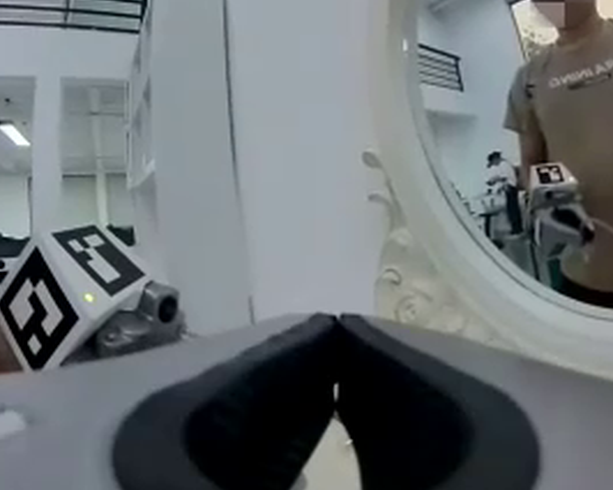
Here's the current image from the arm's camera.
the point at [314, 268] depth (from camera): 750 millimetres.
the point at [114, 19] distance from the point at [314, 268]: 3436 millimetres.
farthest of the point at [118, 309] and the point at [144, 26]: The point at [144, 26].
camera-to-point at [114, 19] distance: 2667 millimetres.
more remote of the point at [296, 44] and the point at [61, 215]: The point at [61, 215].
